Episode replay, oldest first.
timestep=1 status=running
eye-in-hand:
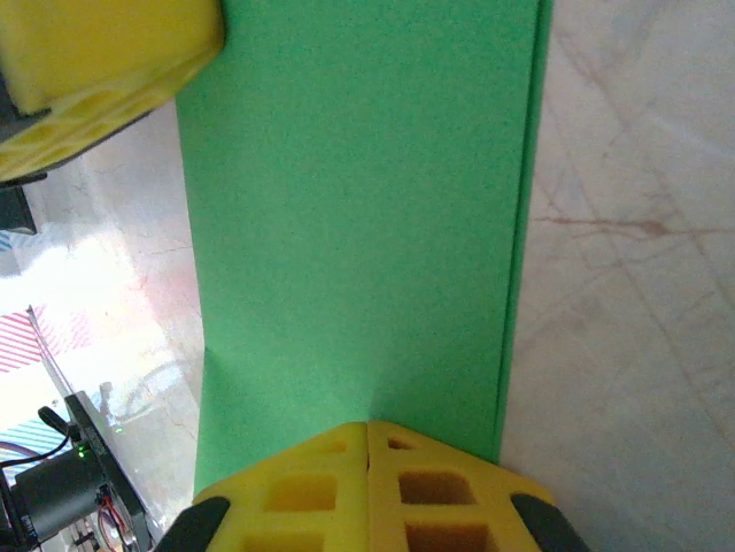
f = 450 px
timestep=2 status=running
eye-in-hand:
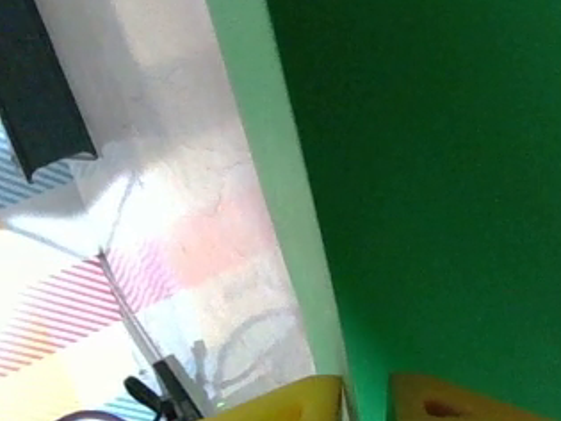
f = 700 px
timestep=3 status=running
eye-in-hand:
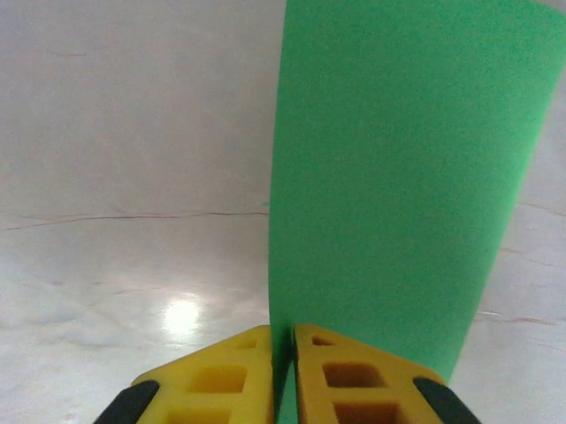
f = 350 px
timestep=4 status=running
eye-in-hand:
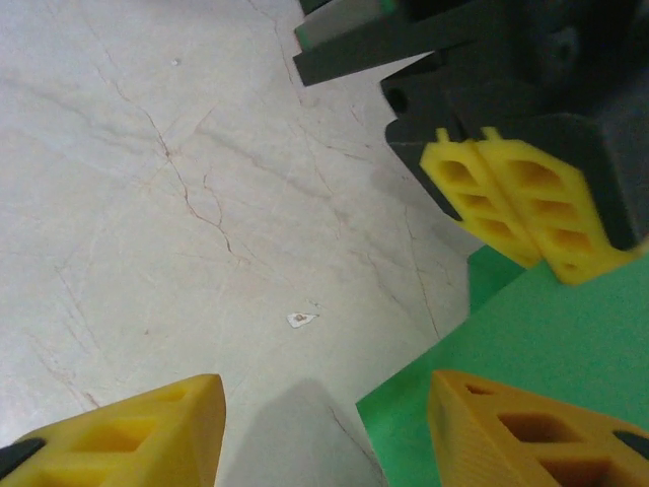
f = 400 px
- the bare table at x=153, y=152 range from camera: 17 centimeters
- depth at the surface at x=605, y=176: 7 centimeters
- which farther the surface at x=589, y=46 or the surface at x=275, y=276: the surface at x=275, y=276
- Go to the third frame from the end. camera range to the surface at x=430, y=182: 8 centimeters
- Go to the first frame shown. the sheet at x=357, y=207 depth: 8 centimeters
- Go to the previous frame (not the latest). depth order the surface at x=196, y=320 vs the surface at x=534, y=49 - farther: the surface at x=196, y=320
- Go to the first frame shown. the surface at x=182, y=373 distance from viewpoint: 18 centimeters
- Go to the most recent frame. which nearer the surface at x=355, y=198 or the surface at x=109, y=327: the surface at x=109, y=327
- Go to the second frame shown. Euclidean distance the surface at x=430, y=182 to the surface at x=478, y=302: 2 centimeters
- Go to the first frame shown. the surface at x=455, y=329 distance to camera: 7 centimeters
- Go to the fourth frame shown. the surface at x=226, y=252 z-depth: 15 centimeters
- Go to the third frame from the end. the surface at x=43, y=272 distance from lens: 77 centimeters
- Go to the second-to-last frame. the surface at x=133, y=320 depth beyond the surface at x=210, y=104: 2 centimeters
